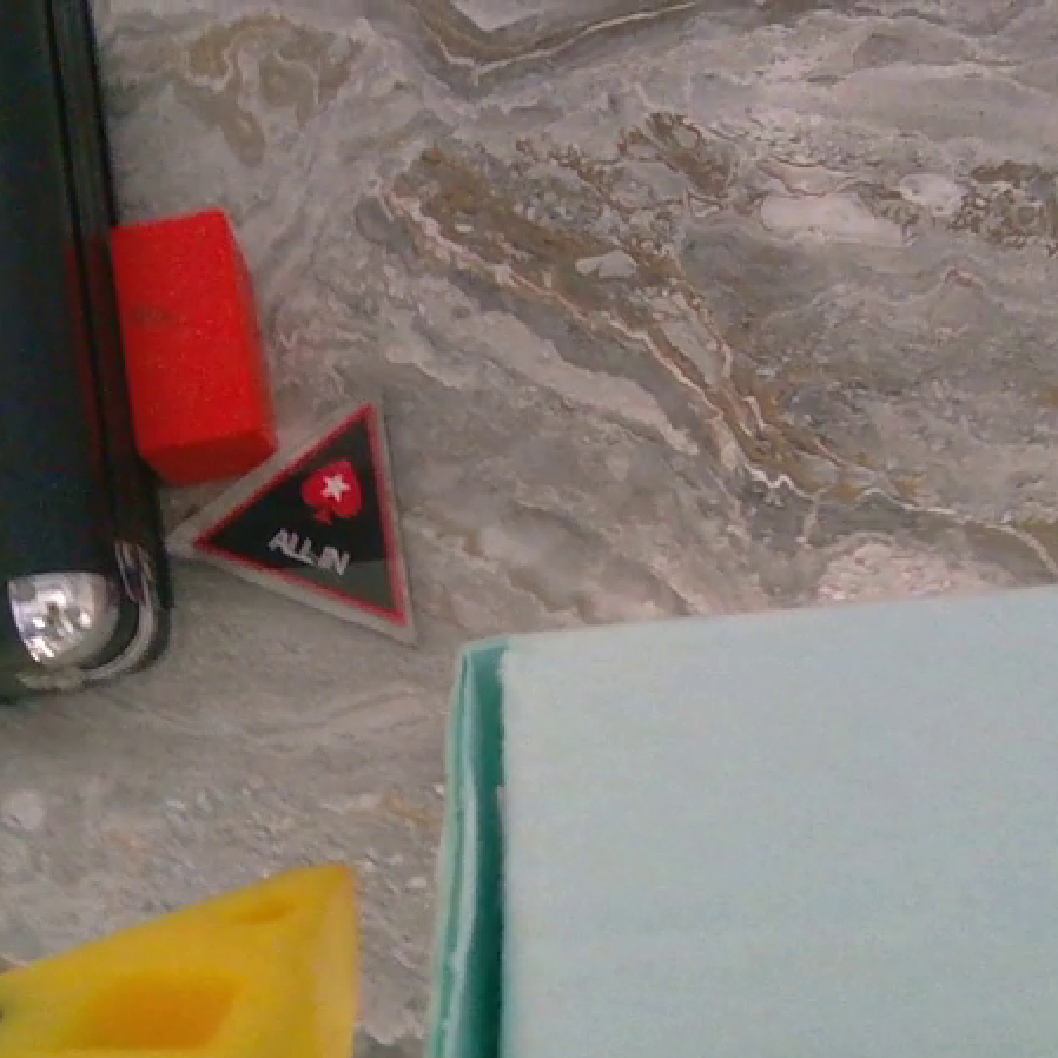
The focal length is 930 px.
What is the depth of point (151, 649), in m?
0.209
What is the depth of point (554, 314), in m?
0.252
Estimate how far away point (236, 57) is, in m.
0.272
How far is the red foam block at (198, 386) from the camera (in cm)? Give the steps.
Actual size ≈ 6.6 cm
Edges: (175, 218), (212, 481)
Size in pixels = √((212 − 175)² + (481 − 218)²) = 266 px
Depth = focal length × actual size ÷ size in pixels = 930 × 6.6 ÷ 266 = 23.1 cm
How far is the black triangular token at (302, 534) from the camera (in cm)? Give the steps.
Actual size ≈ 5.0 cm
Edges: (197, 551), (394, 520)
Size in pixels = √((394 − 197)² + (551 − 520)²) = 199 px
Depth = focal length × actual size ÷ size in pixels = 930 × 5.0 ÷ 199 = 23.4 cm
